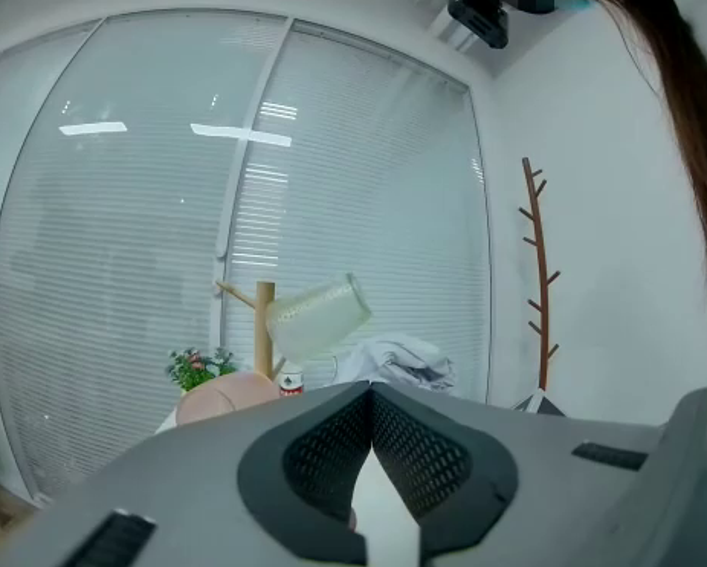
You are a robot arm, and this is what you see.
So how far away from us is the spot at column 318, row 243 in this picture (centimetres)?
It's roughly 72.9 cm from the lens.
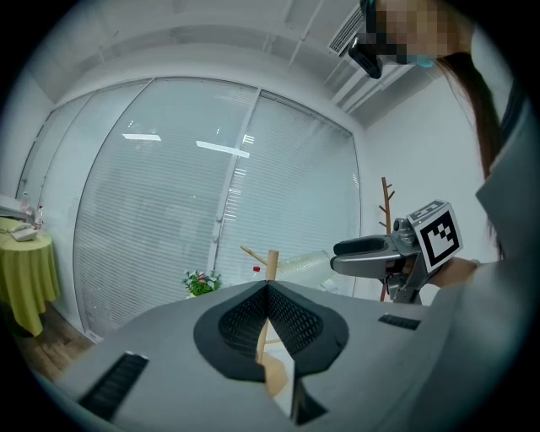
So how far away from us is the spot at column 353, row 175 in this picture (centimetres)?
It's roughly 100.9 cm from the lens.
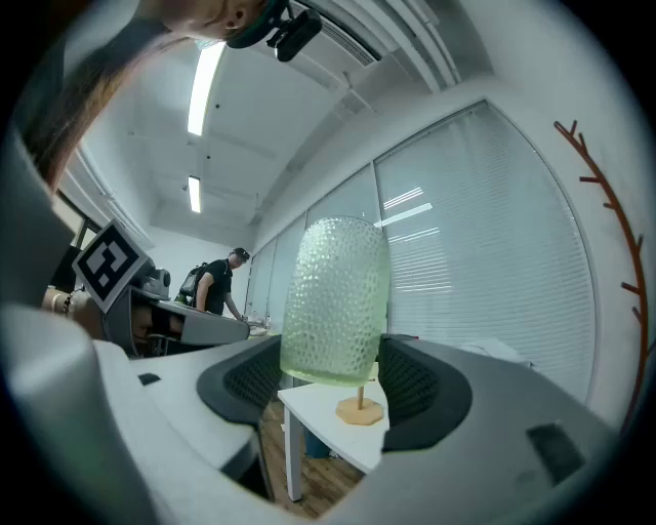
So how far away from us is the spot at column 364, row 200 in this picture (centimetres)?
It's roughly 122.0 cm from the lens.
